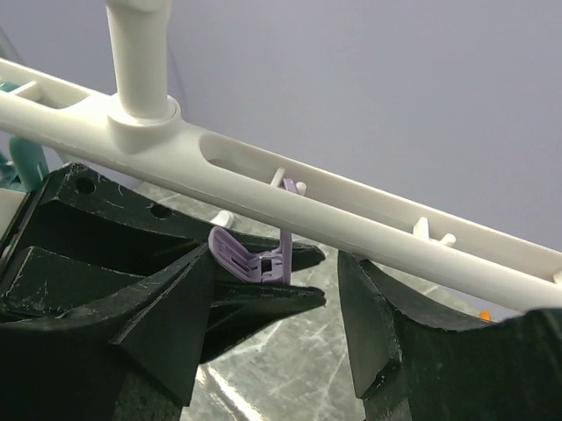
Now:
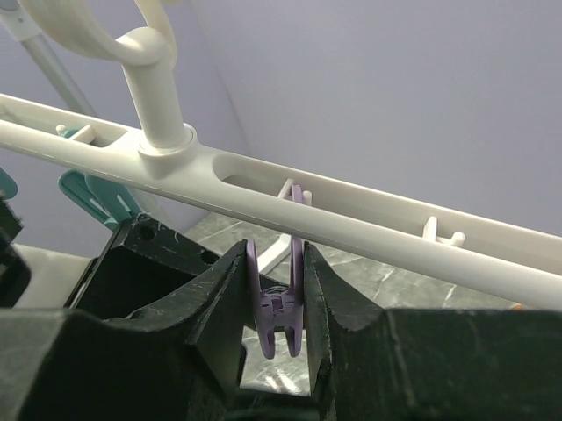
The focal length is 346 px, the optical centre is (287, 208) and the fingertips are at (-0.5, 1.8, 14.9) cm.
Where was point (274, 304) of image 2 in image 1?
[262, 270]
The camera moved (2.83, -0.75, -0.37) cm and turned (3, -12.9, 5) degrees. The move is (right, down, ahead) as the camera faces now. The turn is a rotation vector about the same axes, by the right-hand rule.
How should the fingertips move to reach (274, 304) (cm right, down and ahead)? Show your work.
Same point in image 1: (262, 270)
Lens distortion: small
With the camera's turn undone = (262, 270) rotated by (-3, 12.9, -5) degrees = (347, 288)
Disparity in x = 347 - 274 = 73 px
Pixels from centre = 347 - 287 = 60 px
Depth = (focal length * move right - pixels from centre * move ahead) / disparity = (346 * 2.83 - 60 * (-0.37)) / 73 = (979.18 - (-22.2)) / 73 = 1001.38 / 73 = 13.7 cm
Right of the camera = (x - centre x) * depth / focal length = (274 - 287) * 13.7 / 346 = -0.5 cm
Down from the camera = (y - centre y) * depth / focal length = (304 - 208) * 13.7 / 346 = 3.8 cm
From the fingertips = (right, down, depth) - fingertips = (-0.5, 3.8, 13.7) - (-0.5, 1.8, 14.9) = (0.0, 2.0, -1.2) cm
Would closing now pinch that exact spot? yes
